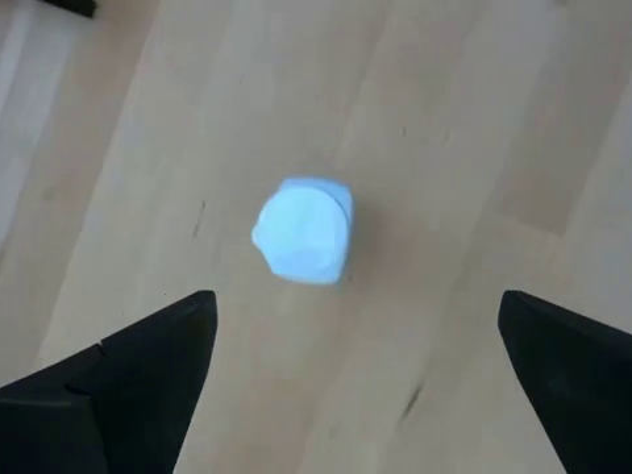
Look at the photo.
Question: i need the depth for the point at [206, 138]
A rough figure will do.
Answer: 27 cm.

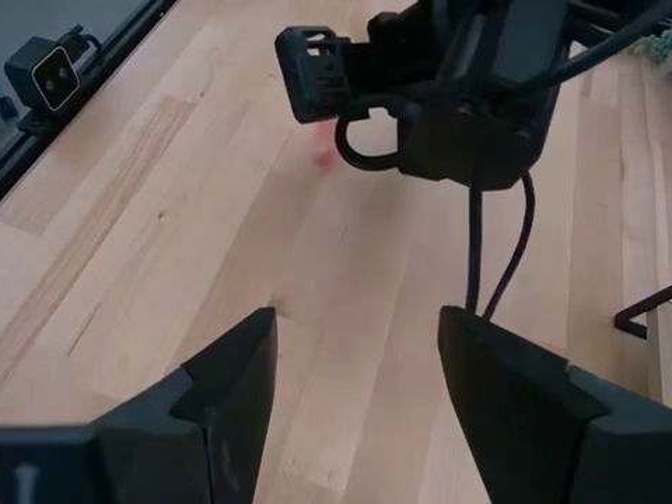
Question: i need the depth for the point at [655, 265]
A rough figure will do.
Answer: 43 cm.

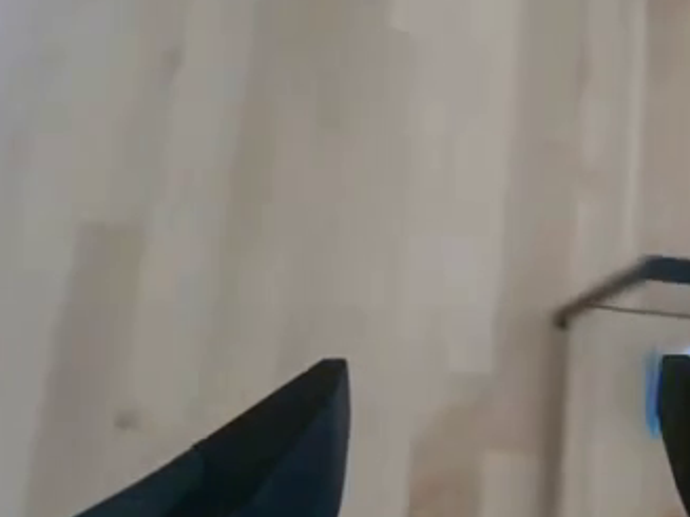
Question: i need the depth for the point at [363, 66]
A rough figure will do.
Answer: 49 cm.

